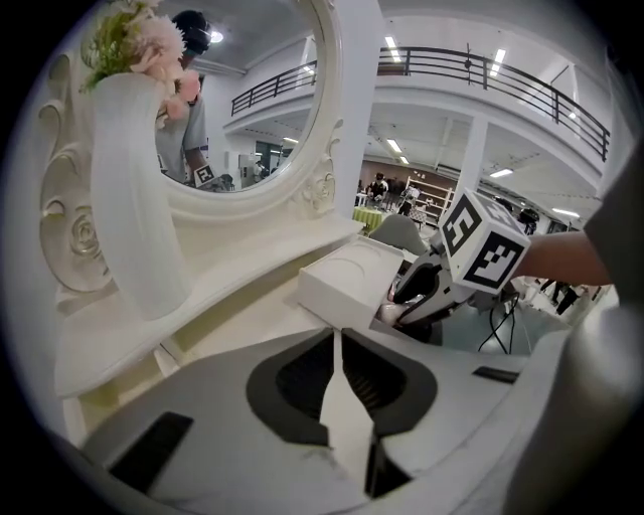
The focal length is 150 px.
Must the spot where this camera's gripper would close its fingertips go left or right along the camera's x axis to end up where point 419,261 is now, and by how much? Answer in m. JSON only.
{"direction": "right", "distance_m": 0.137}

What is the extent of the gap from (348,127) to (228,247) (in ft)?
1.74

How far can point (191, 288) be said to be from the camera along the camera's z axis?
0.15m

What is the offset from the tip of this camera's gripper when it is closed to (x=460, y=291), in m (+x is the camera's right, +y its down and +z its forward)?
(0.141, -0.008, 0.030)

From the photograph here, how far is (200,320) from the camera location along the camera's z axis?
20.1 cm

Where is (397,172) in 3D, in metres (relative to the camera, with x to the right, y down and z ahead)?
(1.929, -2.294, 3.867)

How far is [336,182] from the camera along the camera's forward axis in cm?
49.6

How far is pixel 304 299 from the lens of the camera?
270 millimetres

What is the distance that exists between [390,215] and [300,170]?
3.376 ft

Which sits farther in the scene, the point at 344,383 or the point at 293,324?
the point at 293,324

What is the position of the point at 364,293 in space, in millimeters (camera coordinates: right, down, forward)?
(53, 64, 229)

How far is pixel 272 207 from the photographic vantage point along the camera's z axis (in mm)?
314

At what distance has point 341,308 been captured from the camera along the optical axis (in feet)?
0.73

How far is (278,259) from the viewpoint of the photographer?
0.26m

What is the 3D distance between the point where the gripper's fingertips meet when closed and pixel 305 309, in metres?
0.19

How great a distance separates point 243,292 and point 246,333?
0.315 feet

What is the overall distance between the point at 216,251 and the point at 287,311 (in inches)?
6.62

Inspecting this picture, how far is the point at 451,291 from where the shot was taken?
152 millimetres

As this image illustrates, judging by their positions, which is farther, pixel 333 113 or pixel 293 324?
pixel 333 113

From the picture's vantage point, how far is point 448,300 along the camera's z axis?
15.1cm

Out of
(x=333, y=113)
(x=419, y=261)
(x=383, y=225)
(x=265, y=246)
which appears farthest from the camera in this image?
(x=383, y=225)

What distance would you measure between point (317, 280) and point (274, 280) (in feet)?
0.50

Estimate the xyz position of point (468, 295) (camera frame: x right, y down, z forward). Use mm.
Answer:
(152, 48, 130)

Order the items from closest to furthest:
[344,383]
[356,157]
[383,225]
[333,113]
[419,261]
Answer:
1. [344,383]
2. [419,261]
3. [333,113]
4. [356,157]
5. [383,225]

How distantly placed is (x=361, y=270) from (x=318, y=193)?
0.883 ft

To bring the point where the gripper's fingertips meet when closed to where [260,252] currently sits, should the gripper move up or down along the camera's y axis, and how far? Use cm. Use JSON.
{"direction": "up", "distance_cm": 5.2}

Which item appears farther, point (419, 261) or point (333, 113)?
point (333, 113)
